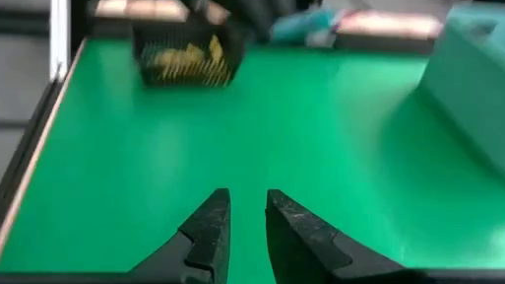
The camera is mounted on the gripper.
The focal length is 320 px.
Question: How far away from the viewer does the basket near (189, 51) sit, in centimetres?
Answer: 51.2 cm

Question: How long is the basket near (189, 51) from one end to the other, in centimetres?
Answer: 17.0 cm

